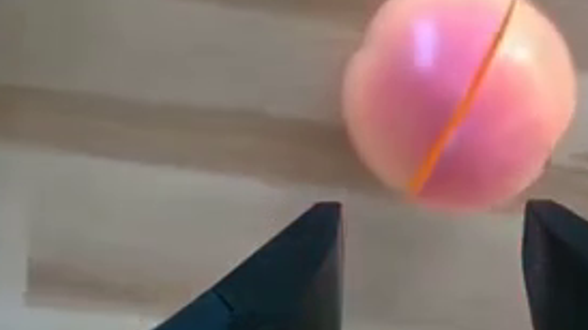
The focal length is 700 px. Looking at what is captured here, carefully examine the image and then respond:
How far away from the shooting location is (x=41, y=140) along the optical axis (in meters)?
0.182

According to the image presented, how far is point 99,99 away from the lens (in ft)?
0.588

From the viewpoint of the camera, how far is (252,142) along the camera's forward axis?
184 millimetres

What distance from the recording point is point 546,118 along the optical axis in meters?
0.146

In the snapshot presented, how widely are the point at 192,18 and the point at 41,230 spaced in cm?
6.8

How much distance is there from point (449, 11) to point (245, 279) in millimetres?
85

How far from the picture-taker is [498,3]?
0.143m

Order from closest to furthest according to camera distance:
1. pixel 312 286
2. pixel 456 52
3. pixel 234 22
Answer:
pixel 312 286, pixel 456 52, pixel 234 22

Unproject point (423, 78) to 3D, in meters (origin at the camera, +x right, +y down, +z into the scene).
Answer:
(0.027, -0.018, 0.141)

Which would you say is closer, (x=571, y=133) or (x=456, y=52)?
(x=456, y=52)

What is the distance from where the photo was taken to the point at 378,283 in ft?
0.653

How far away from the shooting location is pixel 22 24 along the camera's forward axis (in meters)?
0.173

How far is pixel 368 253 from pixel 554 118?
6.9 centimetres

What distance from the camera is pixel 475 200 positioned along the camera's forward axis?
0.152 meters

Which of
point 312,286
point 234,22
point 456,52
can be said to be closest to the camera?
point 312,286

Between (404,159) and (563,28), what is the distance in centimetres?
6.6

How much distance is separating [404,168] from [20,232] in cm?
10.3

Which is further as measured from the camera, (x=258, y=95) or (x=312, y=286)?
(x=258, y=95)

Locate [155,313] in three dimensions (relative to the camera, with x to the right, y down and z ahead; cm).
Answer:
(-3.7, 4.0, 19.8)

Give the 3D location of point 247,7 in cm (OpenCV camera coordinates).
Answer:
(-1.1, -3.9, 17.3)

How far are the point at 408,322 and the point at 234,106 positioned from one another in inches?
3.19

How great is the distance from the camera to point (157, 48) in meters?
0.176
